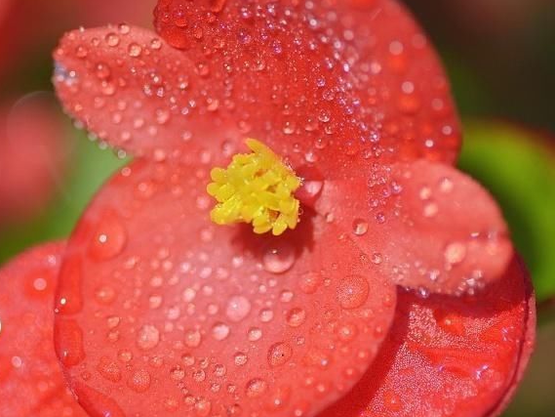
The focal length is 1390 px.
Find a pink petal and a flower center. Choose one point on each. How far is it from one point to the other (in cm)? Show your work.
Pink petal: at (208, 315), depth ≈ 7.2 cm
Flower center: at (256, 191), depth ≈ 7.1 cm
Difference across the image ≈ 0.7 cm
Depth difference = 7.2 - 7.1 = 0.1 cm
Distance = √(difference across the image² + depth difference²) = √(0.7² + 0.1²) = 0.7 cm
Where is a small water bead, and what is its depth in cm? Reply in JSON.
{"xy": [109, 237], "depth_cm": 7.3}
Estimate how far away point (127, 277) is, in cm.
7.3
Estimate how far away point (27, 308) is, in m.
0.074
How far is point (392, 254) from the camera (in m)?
0.070
